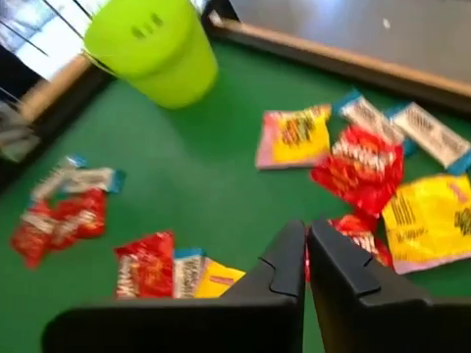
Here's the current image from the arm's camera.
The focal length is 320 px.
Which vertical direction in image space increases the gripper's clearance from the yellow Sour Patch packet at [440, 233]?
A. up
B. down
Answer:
A
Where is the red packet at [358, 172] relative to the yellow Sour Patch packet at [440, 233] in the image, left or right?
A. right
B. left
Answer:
B
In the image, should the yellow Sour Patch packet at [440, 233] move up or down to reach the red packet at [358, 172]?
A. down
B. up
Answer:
B
